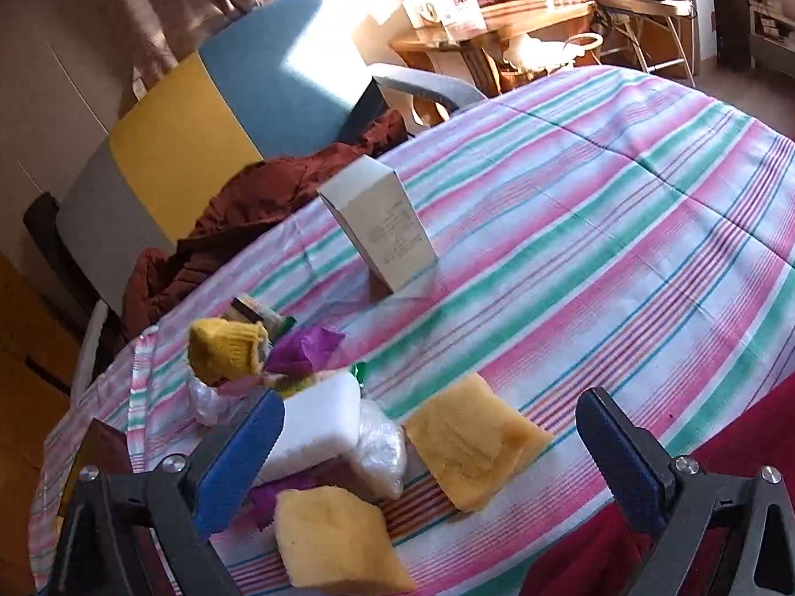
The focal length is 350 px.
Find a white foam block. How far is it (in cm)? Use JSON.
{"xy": [317, 426], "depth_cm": 18.0}
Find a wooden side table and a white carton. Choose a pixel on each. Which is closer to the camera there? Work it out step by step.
Wooden side table: pixel (505, 29), depth ≈ 70.2 cm
White carton: pixel (383, 223), depth ≈ 25.6 cm
Comparison: 25.6 < 70.2
Closer to the camera: white carton
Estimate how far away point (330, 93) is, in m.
0.836
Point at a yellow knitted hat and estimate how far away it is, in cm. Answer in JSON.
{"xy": [226, 350], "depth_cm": 21.5}
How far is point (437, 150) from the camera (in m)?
0.425
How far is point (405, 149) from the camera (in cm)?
45.4
